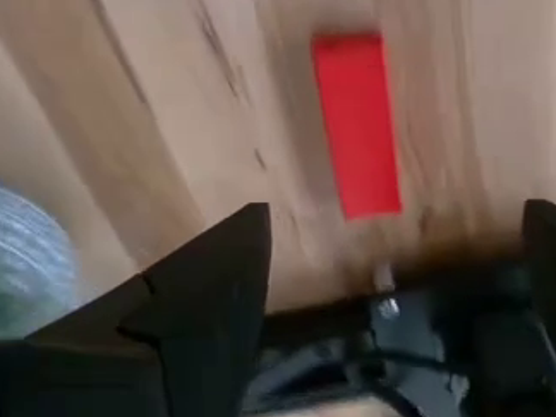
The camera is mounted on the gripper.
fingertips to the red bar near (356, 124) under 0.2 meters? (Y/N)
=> Y
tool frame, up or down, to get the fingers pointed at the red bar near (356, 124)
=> down
